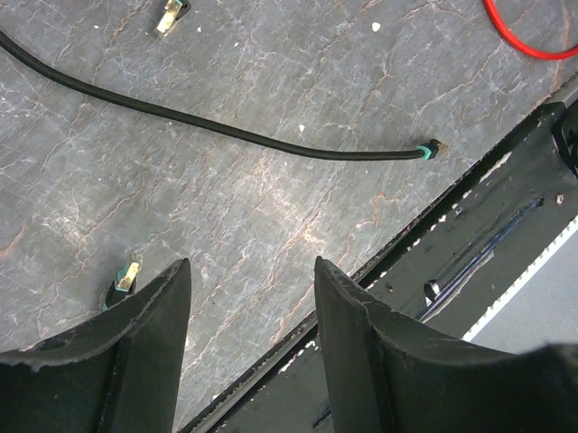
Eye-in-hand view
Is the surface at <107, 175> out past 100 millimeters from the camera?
yes
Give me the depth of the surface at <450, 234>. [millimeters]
364 millimeters
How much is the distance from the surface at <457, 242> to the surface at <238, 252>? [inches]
8.1 inches
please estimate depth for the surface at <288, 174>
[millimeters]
293 millimeters
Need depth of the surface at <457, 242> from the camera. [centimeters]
36.8 centimeters
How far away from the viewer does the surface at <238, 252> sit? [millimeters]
286 millimeters
